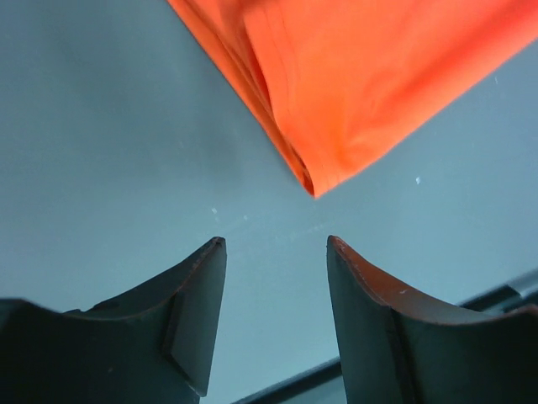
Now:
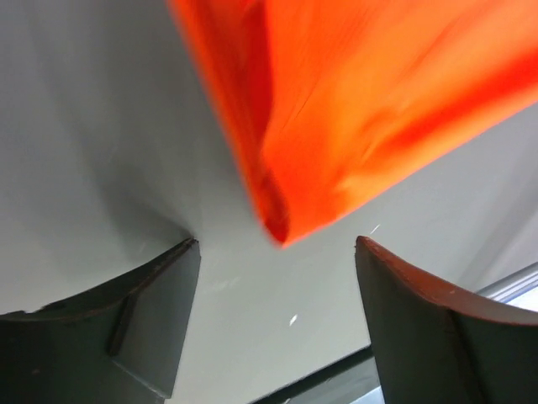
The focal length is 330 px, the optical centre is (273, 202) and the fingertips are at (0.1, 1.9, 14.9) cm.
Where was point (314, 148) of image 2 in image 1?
[322, 114]
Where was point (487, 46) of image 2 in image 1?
out of view
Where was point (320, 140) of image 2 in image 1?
[326, 107]
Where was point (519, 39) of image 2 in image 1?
out of view
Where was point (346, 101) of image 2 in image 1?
[340, 70]
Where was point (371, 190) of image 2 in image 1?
[385, 141]
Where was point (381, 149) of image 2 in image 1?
[385, 104]
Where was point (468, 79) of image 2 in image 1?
[459, 26]
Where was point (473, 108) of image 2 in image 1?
[469, 54]
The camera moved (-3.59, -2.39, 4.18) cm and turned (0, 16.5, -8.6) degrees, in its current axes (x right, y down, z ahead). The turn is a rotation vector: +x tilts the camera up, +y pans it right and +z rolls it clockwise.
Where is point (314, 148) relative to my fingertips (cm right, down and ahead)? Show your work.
Match in image 1: (322, 114)
Lens distortion: small
Without the rotation = (322, 114) rotated by (0, -16.5, 8.6) degrees = (239, 116)
Parallax in x = 239 - 314 = -75 px
Pixels from centre = 239 - 273 = -34 px
Depth = (focal length * move right - pixels from centre * move ahead) / parallax = (330 * (-3.59) - (-34) * 4.18) / (-75) = (-1184.7 - (-142.12)) / (-75) = -1042.58 / (-75) = 13.9 cm
Right of the camera = (x - centre x) * depth / focal length = (314 - 273) * 13.9 / 330 = 1.7 cm
Down from the camera = (y - centre y) * depth / focal length = (148 - 202) * 13.9 / 330 = -2.3 cm
From the fingertips = (right, down, depth) - fingertips = (1.7, -2.3, 13.9) - (0.1, 1.9, 14.9) = (1.6, -4.2, -1.0) cm
Between the fingers? no
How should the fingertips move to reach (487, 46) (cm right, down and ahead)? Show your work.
Match in image 1: out of view, so can't triangulate
Depth ~ 15.4 cm
Right of the camera ~ 10.1 cm
Down from the camera ~ -7.4 cm
From the fingertips = (right, down, depth) - fingertips = (10.1, -7.4, 15.4) - (0.1, 1.9, 14.9) = (10.0, -9.3, 0.5) cm
Between the fingers? no
